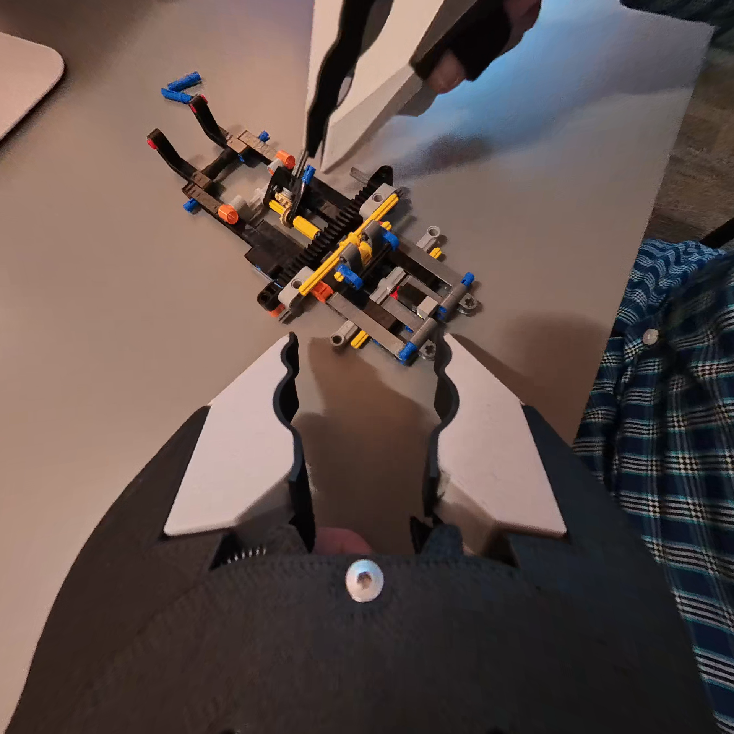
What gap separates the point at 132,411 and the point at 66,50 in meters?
0.300

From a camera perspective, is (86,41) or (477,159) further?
(86,41)

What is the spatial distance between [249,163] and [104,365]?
0.497ft

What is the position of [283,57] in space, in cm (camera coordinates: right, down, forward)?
(-6.3, -23.1, 23.0)

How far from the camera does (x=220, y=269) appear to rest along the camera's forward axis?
0.180 meters

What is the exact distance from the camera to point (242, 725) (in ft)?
0.120

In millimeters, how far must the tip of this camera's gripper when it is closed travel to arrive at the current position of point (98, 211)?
192

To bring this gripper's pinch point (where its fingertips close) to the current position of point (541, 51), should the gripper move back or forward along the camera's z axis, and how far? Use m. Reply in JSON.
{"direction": "forward", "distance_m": 0.073}

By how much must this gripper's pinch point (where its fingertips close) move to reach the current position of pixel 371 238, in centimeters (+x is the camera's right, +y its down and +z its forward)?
(0.2, -5.0, 0.5)

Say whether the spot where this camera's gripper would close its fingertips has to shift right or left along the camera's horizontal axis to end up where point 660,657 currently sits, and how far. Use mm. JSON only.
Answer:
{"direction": "right", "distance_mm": 42}

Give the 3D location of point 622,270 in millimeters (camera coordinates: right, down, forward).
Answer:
(144, -54, 174)

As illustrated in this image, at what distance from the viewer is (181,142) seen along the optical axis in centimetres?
20.8

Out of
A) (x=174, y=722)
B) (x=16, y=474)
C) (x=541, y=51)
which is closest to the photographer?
(x=174, y=722)

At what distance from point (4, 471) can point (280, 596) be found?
0.193m

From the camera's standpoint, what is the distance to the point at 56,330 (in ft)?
0.560

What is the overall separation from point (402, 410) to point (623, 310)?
7.59 inches

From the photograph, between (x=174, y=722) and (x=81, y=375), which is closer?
(x=174, y=722)

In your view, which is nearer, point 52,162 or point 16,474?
point 16,474

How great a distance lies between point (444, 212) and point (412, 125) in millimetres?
73

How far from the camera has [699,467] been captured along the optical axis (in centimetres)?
13.9

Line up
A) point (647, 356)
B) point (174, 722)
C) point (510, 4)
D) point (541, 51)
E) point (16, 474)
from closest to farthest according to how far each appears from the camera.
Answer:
point (174, 722), point (510, 4), point (16, 474), point (647, 356), point (541, 51)

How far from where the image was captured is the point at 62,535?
0.141 metres

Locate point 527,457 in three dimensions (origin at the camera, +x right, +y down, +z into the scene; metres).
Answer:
(0.039, 0.022, 0.075)

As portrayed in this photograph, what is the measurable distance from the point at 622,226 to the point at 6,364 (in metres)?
0.354

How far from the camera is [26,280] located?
7.10 inches

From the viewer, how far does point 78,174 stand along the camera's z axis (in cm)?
20.2

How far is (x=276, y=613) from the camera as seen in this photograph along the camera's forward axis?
0.149ft
